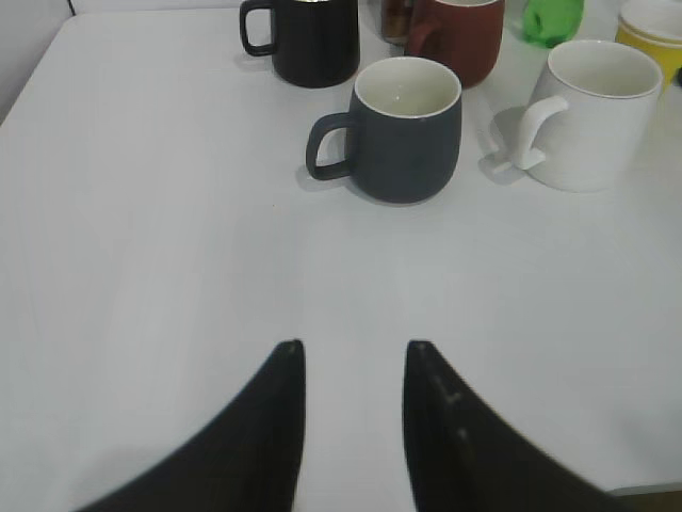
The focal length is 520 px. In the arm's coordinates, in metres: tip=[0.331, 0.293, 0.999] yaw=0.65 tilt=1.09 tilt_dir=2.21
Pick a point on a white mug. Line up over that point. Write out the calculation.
White mug: pixel (586, 117)
Where the gripper would land: below the image
Gap right in the image ≈ 0.170 m
Gap up in the image ≈ 0.254 m
Image right, in the arm's axes = (cos(yaw), sin(yaw)) = (cos(0.65), sin(0.65)) = (0.796, 0.605)
Image up, in the arm's axes = (-sin(yaw), cos(yaw)) = (-0.605, 0.796)
Move = gap right × image right + gap up × image up = 0.170 × (0.796, 0.605) + 0.254 × (-0.605, 0.796) = (-0.018, 0.305) m
New position = tip + move = (0.331, 0.293) + (-0.018, 0.305) = (0.313, 0.598) m
Distance to move = √((-0.018)² + 0.305²) = 0.306 m
Already lined up (within 0.02 m)? 0.306 ≥ 0.02, so no
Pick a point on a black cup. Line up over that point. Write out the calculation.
Black cup: pixel (403, 120)
Where the gripper would land: below the image
Gap right in the image ≈ 0.040 m
Gap up in the image ≈ 0.235 m
Image right, in the arm's axes = (cos(yaw), sin(yaw)) = (cos(0.65), sin(0.65)) = (0.796, 0.605)
Image up, in the arm's axes = (-sin(yaw), cos(yaw)) = (-0.605, 0.796)
Move = gap right × image right + gap up × image up = 0.040 × (0.796, 0.605) + 0.235 × (-0.605, 0.796) = (-0.110, 0.211) m
New position = tip + move = (0.331, 0.293) + (-0.110, 0.211) = (0.221, 0.504) m
Distance to move = √((-0.110)² + 0.211²) = 0.238 m
Already lined up (within 0.02 m)? 0.238 ≥ 0.02, so no
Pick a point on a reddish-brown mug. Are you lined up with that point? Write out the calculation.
Reddish-brown mug: pixel (453, 32)
Where the gripper would land: below the image
Gap right in the image ≈ 0.098 m
Gap up in the image ≈ 0.394 m
Image right, in the arm's axes = (cos(yaw), sin(yaw)) = (cos(0.65), sin(0.65)) = (0.796, 0.605)
Image up, in the arm's axes = (-sin(yaw), cos(yaw)) = (-0.605, 0.796)
Move = gap right × image right + gap up × image up = 0.098 × (0.796, 0.605) + 0.394 × (-0.605, 0.796) = (-0.160, 0.373) m
New position = tip + move = (0.331, 0.293) + (-0.160, 0.373) = (0.171, 0.666) m
Distance to move = √((-0.160)² + 0.373²) = 0.406 m
Lined up (within 0.02 m)? 0.406 ≥ 0.02, so no
